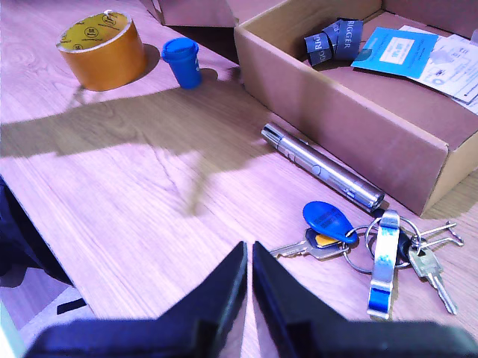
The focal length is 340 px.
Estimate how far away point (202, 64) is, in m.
0.391
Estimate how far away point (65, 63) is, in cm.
44.5
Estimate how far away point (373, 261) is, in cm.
22.0
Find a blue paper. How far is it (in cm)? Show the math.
Location: (392, 51)
Endpoints: (365, 45), (428, 57)
Apparent span = √((428 − 365)² + (57 − 45)²) = 64 px
True span ≈ 6.1 cm
Depth = focal length × true span / apparent span = 340 × 6.1 / 64 = 32.4 cm
